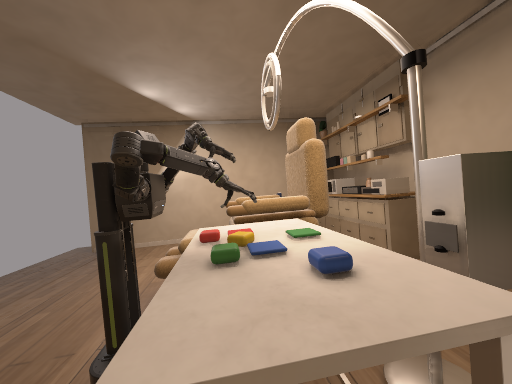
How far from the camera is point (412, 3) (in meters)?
1.999

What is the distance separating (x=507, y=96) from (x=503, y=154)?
209.8 centimetres

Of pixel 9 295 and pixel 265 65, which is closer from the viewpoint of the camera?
pixel 265 65

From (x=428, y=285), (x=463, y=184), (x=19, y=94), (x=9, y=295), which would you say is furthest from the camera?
(x=19, y=94)

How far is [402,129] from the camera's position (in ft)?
9.435

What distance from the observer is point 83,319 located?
1.854m

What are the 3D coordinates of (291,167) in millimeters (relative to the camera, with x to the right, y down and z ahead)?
(416, -287, 2442)

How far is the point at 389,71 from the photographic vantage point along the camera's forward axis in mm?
3010

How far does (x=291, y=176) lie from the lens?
8.092ft

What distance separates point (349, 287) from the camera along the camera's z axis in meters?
0.457

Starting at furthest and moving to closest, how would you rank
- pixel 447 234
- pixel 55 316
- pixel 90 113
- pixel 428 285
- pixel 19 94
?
pixel 90 113
pixel 19 94
pixel 55 316
pixel 447 234
pixel 428 285

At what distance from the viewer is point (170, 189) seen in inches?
180.14

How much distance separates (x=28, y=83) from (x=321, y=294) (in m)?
4.328

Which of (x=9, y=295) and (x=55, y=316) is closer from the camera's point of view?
(x=55, y=316)

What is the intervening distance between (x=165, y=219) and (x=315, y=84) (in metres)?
3.960

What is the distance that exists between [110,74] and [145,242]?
319.3cm

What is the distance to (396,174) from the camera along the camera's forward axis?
3.319 m

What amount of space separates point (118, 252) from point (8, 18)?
2483 mm

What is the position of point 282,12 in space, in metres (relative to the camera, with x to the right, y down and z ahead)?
(0.253, -1.712, 1.988)

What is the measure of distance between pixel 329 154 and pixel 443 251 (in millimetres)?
4664

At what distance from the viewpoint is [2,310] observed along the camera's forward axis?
84.01 inches

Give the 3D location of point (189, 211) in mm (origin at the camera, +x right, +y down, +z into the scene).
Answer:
(-1480, 434, 4636)

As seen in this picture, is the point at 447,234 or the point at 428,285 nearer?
the point at 428,285
